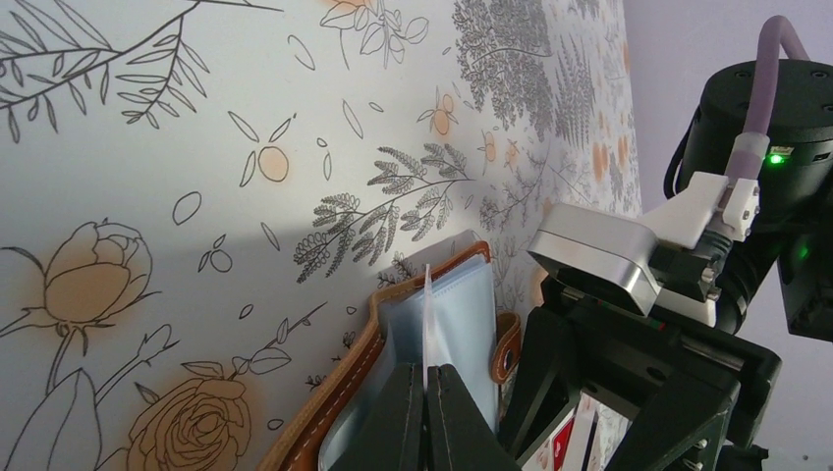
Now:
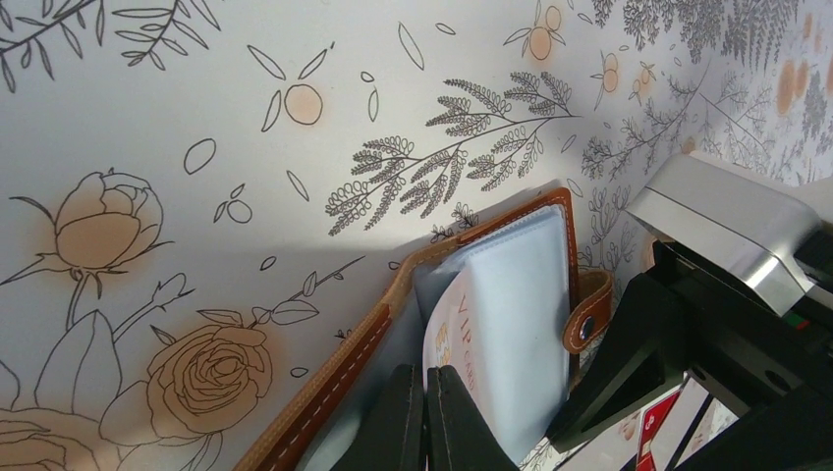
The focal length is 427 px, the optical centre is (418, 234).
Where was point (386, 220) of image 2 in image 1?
[342, 267]
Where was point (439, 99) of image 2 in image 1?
[375, 163]
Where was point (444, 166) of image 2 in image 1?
[383, 219]
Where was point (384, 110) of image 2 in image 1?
[336, 171]
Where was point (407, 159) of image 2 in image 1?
[355, 213]
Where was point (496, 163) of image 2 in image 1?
[420, 217]
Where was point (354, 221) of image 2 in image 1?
[317, 269]
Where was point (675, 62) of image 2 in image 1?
[529, 140]
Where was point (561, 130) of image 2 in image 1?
[462, 190]
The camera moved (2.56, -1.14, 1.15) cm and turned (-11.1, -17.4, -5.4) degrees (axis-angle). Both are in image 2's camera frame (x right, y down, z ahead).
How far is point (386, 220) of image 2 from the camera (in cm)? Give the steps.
Same point in image 1: (342, 267)
Lens distortion: small
With the camera's turn undone = (342, 267) rotated by (11.1, 17.4, 5.4) degrees = (474, 182)
Parallax in x = 474 - 386 = 88 px
Pixels from centre = 474 - 418 = 56 px
Depth = (focal length · move right - pixels from centre · move ahead) / parallax = (427 · 2.56 - 56 · 1.15) / 88 = (1093.12 - 64.4) / 88 = 1028.72 / 88 = 11.7 cm
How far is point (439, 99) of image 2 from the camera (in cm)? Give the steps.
Same point in image 1: (375, 163)
Lens distortion: small
With the camera's turn undone = (375, 163) rotated by (11.1, 17.4, 5.4) degrees = (519, 74)
Parallax in x = 519 - 439 = 80 px
Pixels from centre = 519 - 418 = 101 px
Depth = (focal length · move right - pixels from centre · move ahead) / parallax = (427 · 2.56 - 101 · 1.15) / 80 = (1093.12 - 116.15) / 80 = 976.97 / 80 = 12.2 cm
